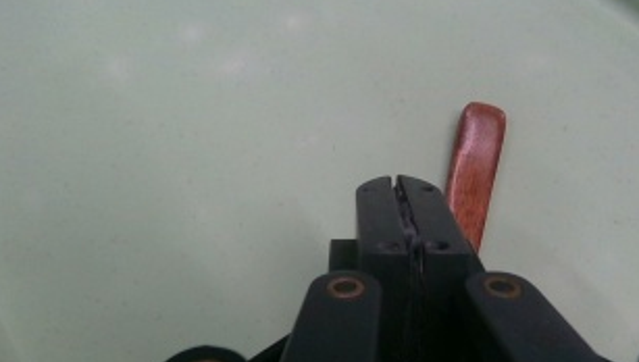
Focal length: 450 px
**Looking from the camera, how much further away is point (128, 138) than point (329, 311)? Give it in cm.**
approximately 11.4 cm

**Looking from the camera, how much further away is point (180, 36) than point (84, 350)? Give it in cm.**
approximately 4.8 cm

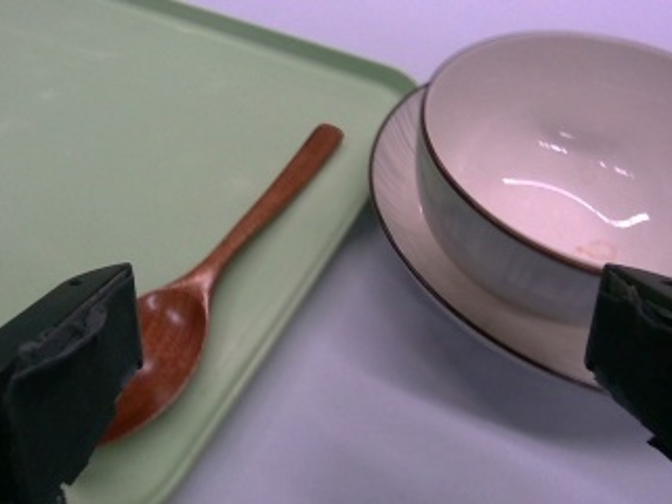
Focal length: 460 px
**Looking from the camera, how much further away is point (55, 49) than point (30, 124)? Give it in cm.**
approximately 4.4 cm

**Looking from the camera, how much further away is point (360, 169) than point (553, 267)? Give it in cm.**
approximately 11.0 cm

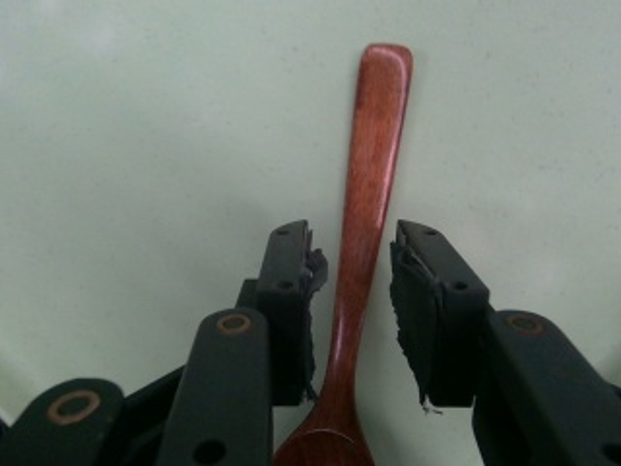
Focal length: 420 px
**Looking from the camera, how much further away is point (10, 202) than point (472, 243)? Give it in cm.**
approximately 2.9 cm

